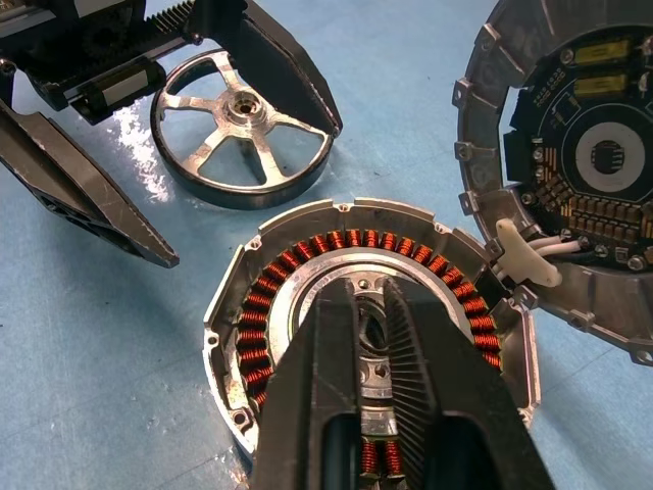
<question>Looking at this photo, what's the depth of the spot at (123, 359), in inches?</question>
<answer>5.6 in</answer>
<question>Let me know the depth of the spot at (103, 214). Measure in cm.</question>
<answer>10.7 cm</answer>
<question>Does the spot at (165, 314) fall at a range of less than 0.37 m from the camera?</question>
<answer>Yes</answer>
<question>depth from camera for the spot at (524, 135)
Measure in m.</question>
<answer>0.112 m</answer>
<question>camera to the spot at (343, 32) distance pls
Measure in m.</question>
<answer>0.304 m</answer>
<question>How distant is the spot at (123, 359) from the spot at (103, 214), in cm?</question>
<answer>6.2 cm</answer>
